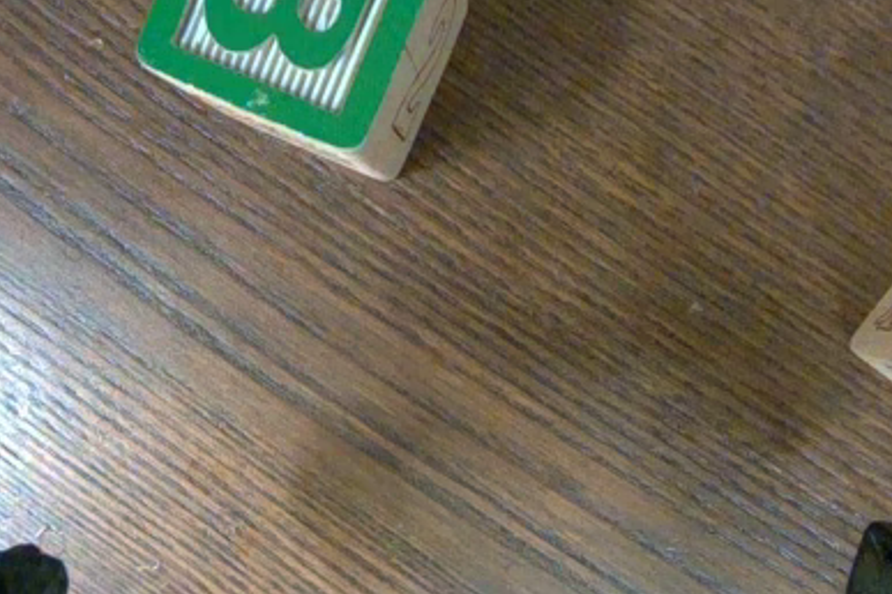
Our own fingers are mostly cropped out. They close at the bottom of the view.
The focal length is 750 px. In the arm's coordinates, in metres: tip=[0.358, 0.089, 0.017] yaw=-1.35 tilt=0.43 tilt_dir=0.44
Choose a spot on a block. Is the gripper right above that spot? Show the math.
Block: pixel (312, 3)
Going straight down, the gripper lands at: (447, 519)
Error right in the picture ≈ -0.014 m
Error up in the picture ≈ 0.073 m
Picture right, in the arm's axes = (cos(yaw), sin(yaw)) = (cos(-1.35), sin(-1.35)) = (0.219, -0.976)
Picture up, in the arm's axes = (-sin(yaw), cos(yaw)) = (0.976, 0.219)
Move = error right * picture right + error up * picture up = -0.014 * (0.219, -0.976) + 0.073 * (0.976, 0.219) = (0.068, 0.030) m
New position = tip + move = (0.358, 0.089) + (0.068, 0.030) = (0.426, 0.119) m
Distance to move = sqrt(0.068^2 + 0.030^2) = 0.074 m
Lined up (within 0.02 m)? 0.074 >= 0.02, so no
